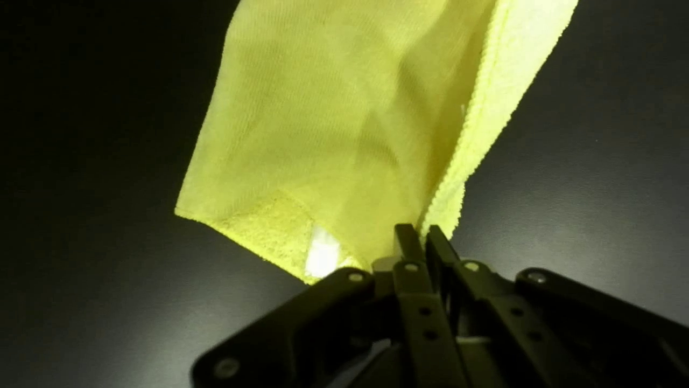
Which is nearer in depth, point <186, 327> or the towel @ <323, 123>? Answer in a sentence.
Between the towel @ <323, 123> and point <186, 327>, the nearer to the camera turns out to be the towel @ <323, 123>.

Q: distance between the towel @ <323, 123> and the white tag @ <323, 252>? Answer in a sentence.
The distance from the towel @ <323, 123> to the white tag @ <323, 252> is 0.075 meters.

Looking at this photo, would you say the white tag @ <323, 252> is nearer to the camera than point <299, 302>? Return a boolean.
False

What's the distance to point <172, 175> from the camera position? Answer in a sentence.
The camera sees point <172, 175> at a depth of 0.249 meters.

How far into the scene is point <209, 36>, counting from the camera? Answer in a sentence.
The photo places point <209, 36> at a depth of 0.234 meters.

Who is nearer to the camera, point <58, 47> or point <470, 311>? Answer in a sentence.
Looking at point <58, 47> and point <470, 311>, what sits nearer the lens is point <470, 311>.

